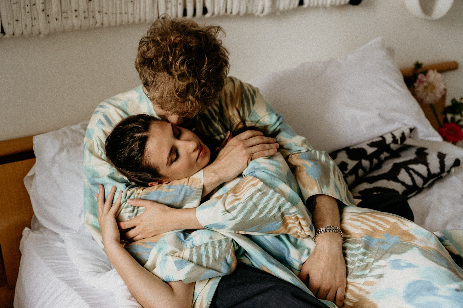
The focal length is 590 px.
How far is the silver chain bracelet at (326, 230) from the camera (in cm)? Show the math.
Opposite edges: (313, 237), (343, 237)
Real span ~ 7.0 cm
Span in the image = 343 - 313 = 30 px
Depth = focal length * real span / span in the image = 590 * 7.0 / 30 = 137.7 cm
